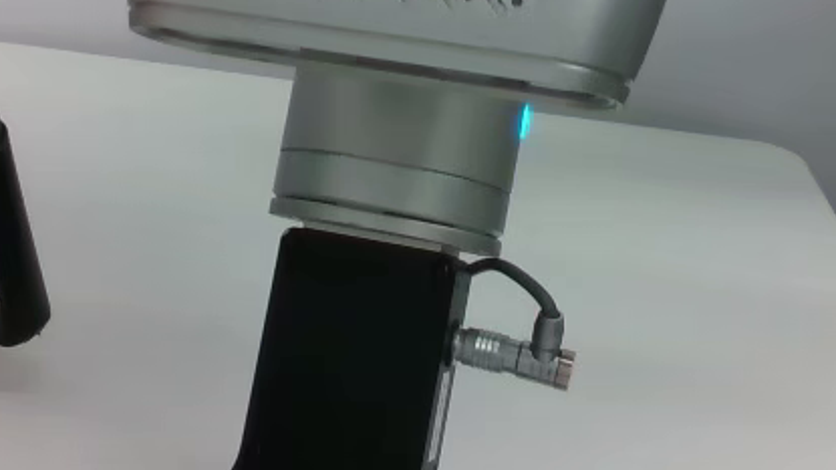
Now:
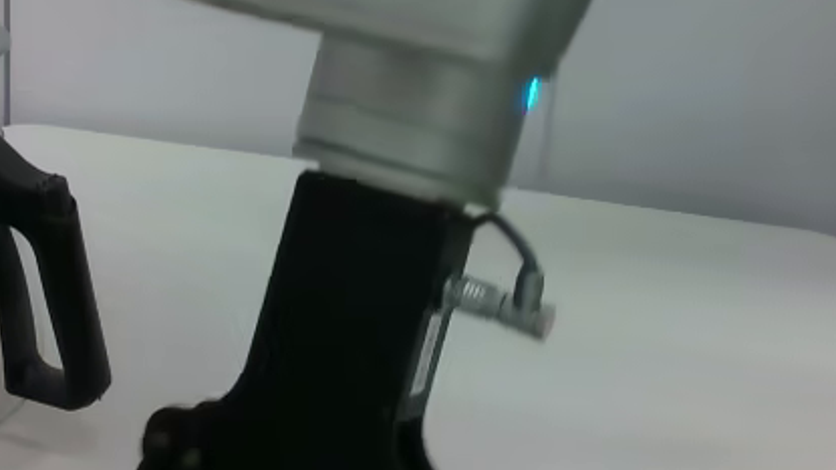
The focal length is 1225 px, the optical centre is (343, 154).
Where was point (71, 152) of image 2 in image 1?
[1, 69]
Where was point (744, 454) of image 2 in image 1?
[700, 371]
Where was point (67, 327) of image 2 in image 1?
[1, 262]
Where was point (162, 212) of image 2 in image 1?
[99, 132]
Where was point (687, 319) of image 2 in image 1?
[640, 233]
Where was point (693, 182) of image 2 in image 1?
[643, 92]
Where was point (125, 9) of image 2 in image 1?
out of view
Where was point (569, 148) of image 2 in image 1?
hidden
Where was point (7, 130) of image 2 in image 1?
out of view
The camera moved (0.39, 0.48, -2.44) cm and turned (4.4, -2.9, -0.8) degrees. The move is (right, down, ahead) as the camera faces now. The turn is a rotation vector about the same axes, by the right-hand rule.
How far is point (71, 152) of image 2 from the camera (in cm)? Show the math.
Same point in image 1: (1, 69)
Lens distortion: small
Corrected for the turn = (1, 69) rotated by (-4.4, 2.9, 0.8) degrees = (68, 159)
Parallax in y = 159 − 152 = 7 px, too small to triangulate
Estimated depth ≈ 83.4 cm
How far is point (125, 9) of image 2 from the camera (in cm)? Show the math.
Same point in image 1: out of view, so can't triangulate
Estimated depth ≈ 85.8 cm
